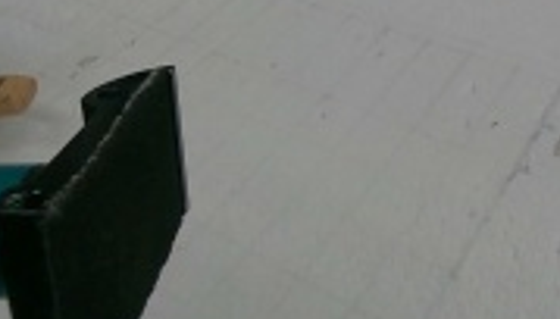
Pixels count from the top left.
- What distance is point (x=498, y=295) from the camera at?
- 195 millimeters
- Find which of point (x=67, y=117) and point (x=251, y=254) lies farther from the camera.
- Point (x=67, y=117)
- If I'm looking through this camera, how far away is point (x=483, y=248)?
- 206 millimeters
